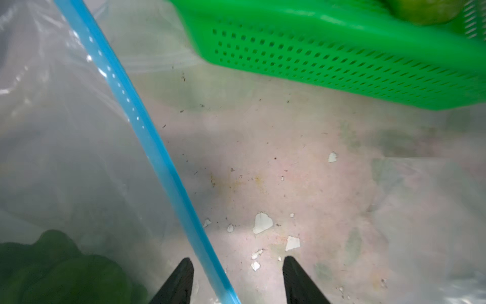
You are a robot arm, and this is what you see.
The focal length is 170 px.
* **the basket at (342, 65) camera depth:** 136 mm
* **required lateral move for the basket at (342, 65):** right
* **Wrist-cam up/down from the gripper axis toward the basket at (342, 65):** up
